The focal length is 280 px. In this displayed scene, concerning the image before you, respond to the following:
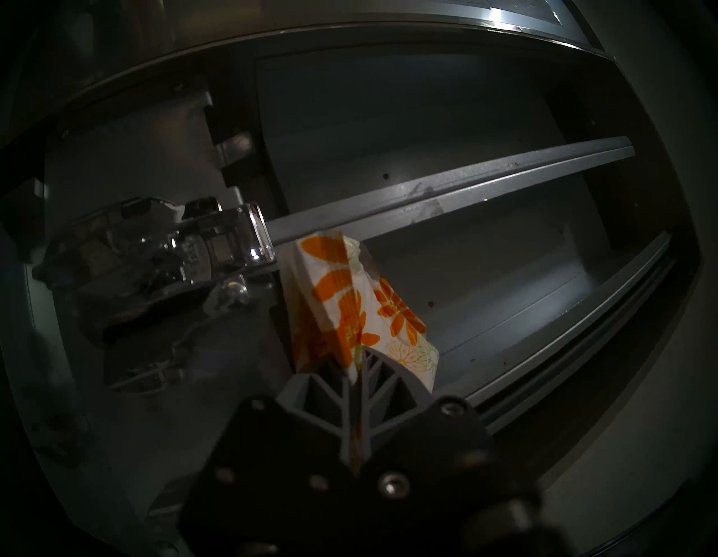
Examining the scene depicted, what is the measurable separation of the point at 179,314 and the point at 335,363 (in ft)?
0.207

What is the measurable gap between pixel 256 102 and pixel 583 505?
441 millimetres

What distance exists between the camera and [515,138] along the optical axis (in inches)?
11.50

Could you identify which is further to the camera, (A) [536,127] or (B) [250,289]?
(A) [536,127]

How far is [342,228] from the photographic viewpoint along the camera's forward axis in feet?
0.471

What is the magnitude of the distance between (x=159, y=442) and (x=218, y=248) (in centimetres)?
8.6

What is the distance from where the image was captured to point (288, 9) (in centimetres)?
14.8

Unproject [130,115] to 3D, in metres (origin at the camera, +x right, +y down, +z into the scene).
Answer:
(-0.118, -0.085, 0.118)

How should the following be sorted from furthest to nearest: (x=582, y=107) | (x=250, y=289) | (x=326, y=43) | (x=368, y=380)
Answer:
(x=582, y=107), (x=326, y=43), (x=250, y=289), (x=368, y=380)

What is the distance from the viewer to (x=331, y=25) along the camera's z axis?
138 mm

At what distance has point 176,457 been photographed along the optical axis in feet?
0.326

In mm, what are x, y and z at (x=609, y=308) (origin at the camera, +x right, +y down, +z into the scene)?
(200, 25, 182)

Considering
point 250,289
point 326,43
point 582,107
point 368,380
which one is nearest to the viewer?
point 368,380

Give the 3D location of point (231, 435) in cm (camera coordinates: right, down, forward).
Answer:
(-3.0, 3.8, 6.1)

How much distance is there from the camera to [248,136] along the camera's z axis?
0.136 m

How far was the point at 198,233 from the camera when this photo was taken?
0.106 m

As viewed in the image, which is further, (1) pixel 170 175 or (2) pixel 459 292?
(2) pixel 459 292

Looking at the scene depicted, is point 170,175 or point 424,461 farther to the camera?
point 170,175

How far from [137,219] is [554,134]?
1.453 feet

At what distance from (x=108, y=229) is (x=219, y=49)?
0.107m

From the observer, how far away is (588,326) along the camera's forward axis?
0.176 m

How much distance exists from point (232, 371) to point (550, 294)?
0.304 meters

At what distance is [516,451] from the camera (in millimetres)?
136
